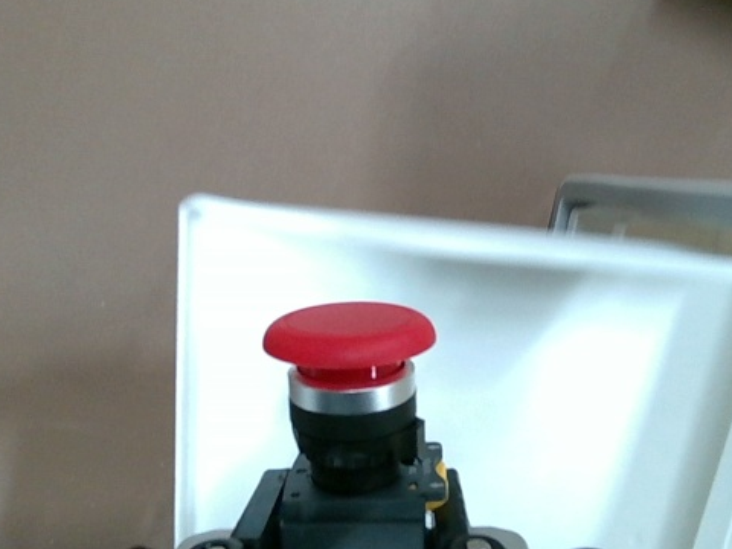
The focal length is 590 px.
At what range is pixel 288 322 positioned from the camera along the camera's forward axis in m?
0.141

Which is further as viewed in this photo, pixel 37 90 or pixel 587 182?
pixel 37 90

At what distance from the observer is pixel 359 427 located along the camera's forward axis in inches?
5.08

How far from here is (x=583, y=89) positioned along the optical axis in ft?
1.135

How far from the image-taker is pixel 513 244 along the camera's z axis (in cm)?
25.2

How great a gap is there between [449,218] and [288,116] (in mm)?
114

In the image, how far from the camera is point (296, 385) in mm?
133

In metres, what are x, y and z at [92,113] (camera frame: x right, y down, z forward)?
(-0.161, -0.095, 0.357)

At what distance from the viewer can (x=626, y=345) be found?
0.250 metres

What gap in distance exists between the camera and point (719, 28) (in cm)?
33.2

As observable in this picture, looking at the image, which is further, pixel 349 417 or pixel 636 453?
pixel 636 453

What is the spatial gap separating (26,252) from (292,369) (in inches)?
12.14

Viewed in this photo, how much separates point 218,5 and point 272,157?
0.090 meters

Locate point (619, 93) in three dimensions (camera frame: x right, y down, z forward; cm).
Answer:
(15.2, -10.8, 34.5)

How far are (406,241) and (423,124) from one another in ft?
0.422

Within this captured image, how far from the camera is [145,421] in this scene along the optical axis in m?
0.401

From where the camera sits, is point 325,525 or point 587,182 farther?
point 587,182

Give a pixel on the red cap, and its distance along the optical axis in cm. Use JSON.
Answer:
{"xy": [349, 336], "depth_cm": 13.0}
